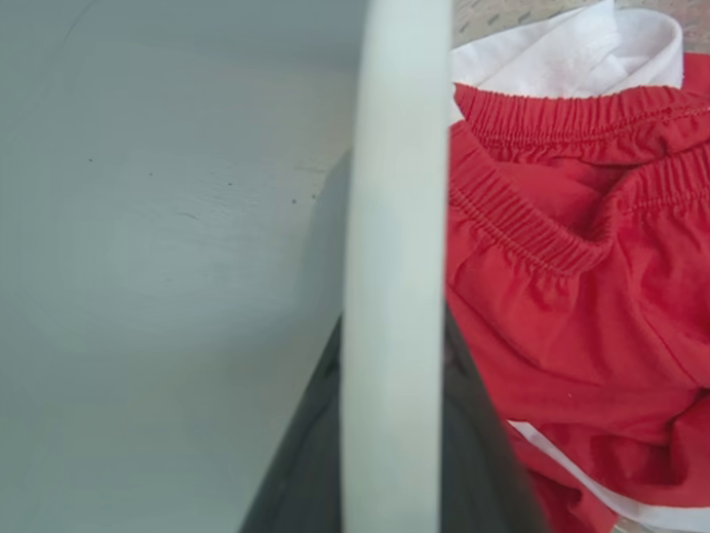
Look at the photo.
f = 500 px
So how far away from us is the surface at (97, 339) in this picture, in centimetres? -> 21.6 centimetres from the camera.
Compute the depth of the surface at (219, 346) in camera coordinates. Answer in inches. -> Roughly 8.7 inches.
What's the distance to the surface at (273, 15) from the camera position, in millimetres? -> Its depth is about 218 millimetres.
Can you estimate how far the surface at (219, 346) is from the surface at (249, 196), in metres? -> Close to 0.067 metres.
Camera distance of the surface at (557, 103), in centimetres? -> I'd say 17.6 centimetres.
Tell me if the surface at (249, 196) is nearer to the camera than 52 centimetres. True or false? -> true
